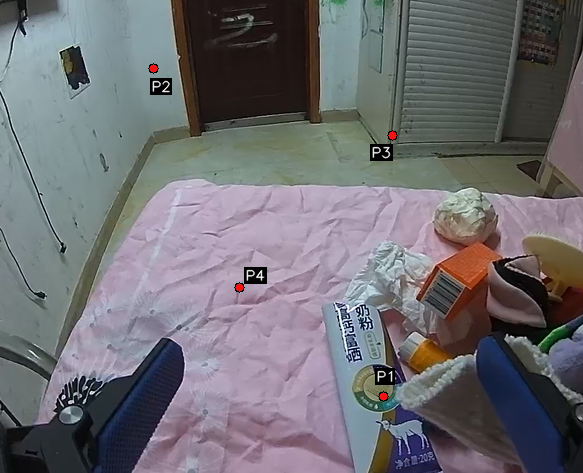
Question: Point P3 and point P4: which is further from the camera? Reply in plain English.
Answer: My answer is point P3.

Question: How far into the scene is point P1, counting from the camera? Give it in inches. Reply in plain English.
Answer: The camera is 6.4 in from point P1.

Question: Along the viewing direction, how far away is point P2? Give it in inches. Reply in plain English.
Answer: I'd estimate 79.0 in.

